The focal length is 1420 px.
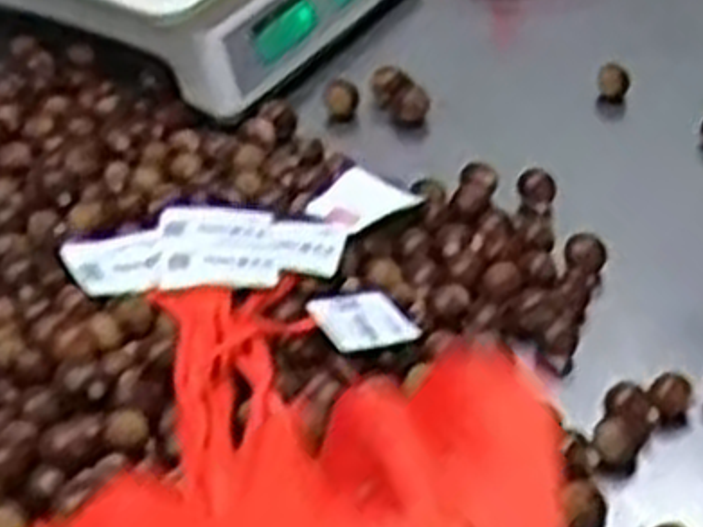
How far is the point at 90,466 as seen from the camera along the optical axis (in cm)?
63.3

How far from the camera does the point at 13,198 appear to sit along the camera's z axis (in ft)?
2.625

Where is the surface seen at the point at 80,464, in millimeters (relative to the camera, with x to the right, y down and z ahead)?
(-118, 88, 632)

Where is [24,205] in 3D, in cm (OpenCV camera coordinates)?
(-17.9, -3.2, 79.4)

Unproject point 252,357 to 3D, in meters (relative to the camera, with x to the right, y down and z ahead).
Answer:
(-0.047, 0.044, 0.680)

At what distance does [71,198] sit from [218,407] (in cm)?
18.0

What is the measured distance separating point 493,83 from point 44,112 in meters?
0.272

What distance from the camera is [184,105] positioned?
33.76 inches

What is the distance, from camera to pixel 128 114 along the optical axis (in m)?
0.849

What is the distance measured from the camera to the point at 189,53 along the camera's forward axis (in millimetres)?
829

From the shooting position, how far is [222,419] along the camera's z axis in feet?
2.150

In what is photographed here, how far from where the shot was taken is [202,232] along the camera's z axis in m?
0.755

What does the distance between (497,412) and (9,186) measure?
561 mm

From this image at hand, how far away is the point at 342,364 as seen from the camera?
69.3 centimetres

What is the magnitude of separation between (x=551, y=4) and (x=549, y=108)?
0.383 ft

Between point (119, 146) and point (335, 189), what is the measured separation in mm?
129

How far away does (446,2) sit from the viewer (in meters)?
0.982
